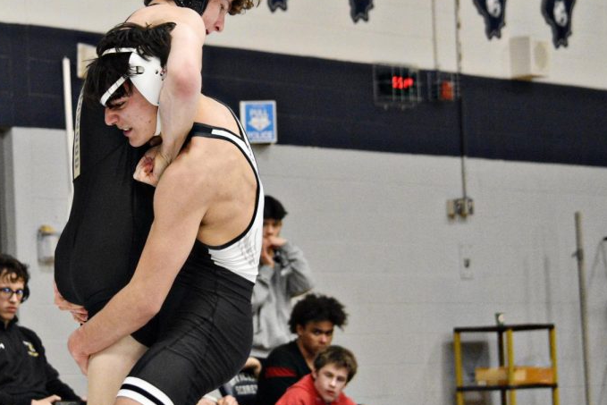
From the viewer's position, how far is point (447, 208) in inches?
769

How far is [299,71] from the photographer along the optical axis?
1806cm

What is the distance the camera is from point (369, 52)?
19.0m

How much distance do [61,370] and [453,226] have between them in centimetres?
478

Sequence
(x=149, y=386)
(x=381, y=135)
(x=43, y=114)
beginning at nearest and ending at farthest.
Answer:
(x=149, y=386)
(x=43, y=114)
(x=381, y=135)

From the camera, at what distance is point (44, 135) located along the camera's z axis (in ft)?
51.5

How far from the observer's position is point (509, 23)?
67.7ft

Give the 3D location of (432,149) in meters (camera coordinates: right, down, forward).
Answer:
(0.89, -0.36, 19.48)

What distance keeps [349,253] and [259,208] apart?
11474mm

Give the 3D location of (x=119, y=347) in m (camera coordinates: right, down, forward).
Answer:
(-0.45, 0.35, 6.90)

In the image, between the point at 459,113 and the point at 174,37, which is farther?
the point at 459,113

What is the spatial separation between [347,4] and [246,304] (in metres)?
12.1

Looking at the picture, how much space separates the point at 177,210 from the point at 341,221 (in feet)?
38.6

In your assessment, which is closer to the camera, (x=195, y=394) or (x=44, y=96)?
(x=195, y=394)

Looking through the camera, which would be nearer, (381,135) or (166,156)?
(166,156)

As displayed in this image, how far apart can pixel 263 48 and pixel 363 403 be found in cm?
240

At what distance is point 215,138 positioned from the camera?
22.0 ft

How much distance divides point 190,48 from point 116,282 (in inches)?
24.0

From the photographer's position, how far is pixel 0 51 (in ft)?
50.6

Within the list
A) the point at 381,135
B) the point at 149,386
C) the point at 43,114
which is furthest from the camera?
the point at 381,135

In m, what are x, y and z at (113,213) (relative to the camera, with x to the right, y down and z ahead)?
(-0.46, 0.03, 6.83)

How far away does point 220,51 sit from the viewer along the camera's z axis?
17261mm

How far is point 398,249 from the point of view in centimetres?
1886
